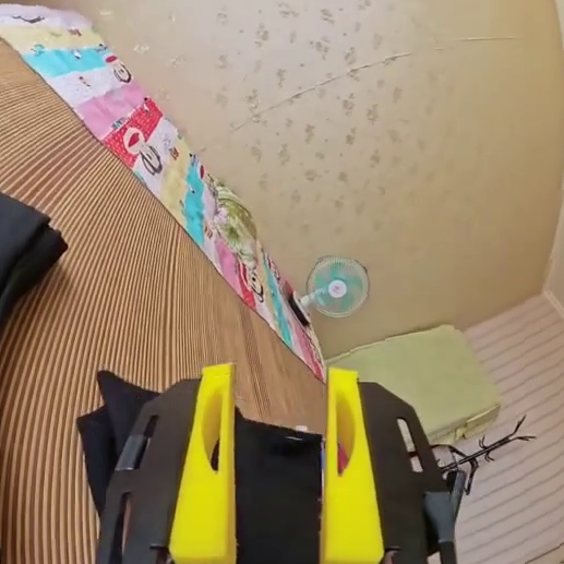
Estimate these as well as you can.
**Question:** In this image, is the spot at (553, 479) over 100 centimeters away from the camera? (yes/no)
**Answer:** yes

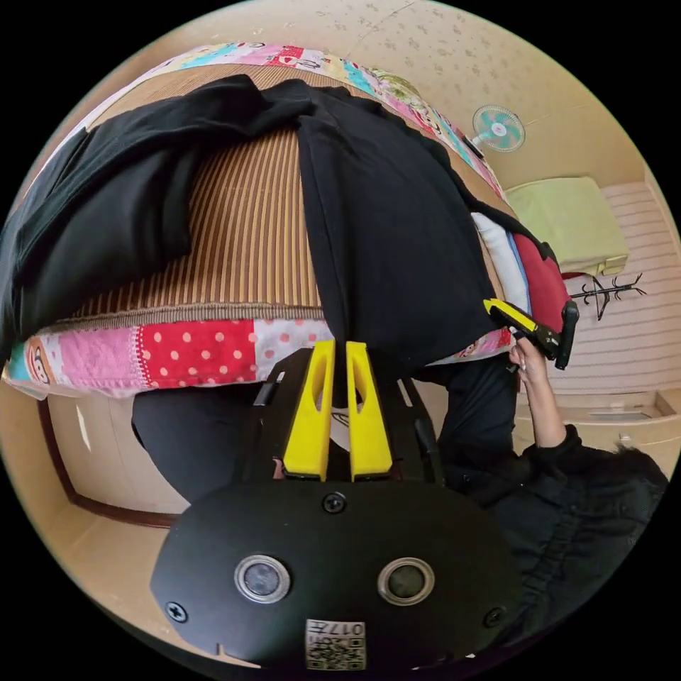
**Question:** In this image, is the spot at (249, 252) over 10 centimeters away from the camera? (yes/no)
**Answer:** yes

